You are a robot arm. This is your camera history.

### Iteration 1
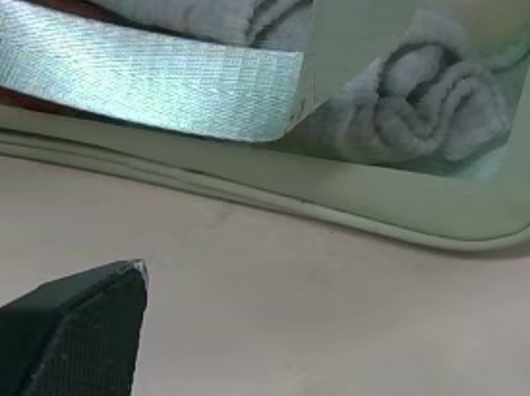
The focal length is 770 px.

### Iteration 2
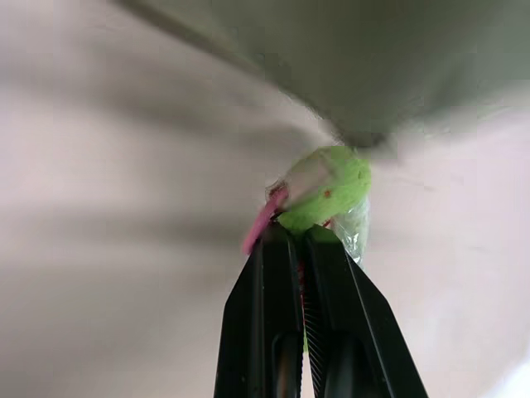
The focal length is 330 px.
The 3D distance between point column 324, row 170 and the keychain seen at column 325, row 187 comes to 0.5 centimeters.
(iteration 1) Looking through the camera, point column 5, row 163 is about 24.1 centimeters away.
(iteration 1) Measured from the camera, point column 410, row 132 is 20.1 centimeters away.
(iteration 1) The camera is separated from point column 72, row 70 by 20.0 centimeters.
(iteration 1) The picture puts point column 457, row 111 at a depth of 20.0 centimeters.
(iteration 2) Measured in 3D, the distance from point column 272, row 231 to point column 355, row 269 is 2.3 centimeters.
